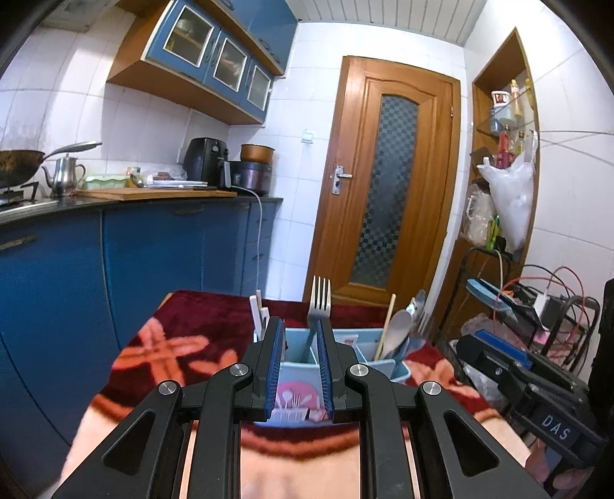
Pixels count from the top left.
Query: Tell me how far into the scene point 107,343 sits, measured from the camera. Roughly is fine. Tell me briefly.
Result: 20in.
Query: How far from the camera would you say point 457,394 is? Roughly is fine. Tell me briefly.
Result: Around 11in.
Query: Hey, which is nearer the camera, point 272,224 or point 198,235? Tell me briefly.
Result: point 198,235
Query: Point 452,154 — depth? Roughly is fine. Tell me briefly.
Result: The camera is 47in from point 452,154.
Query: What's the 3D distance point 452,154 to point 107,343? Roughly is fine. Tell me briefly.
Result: Straight line: 77in.
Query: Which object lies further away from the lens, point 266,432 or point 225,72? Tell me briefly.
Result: Looks like point 225,72.
